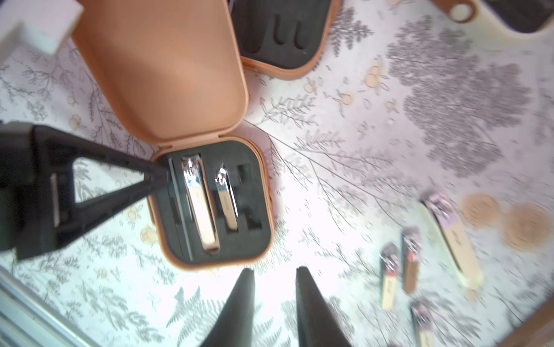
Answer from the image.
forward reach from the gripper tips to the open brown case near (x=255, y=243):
68 mm
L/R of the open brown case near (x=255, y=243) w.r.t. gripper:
left
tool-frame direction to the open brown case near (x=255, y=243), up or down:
down
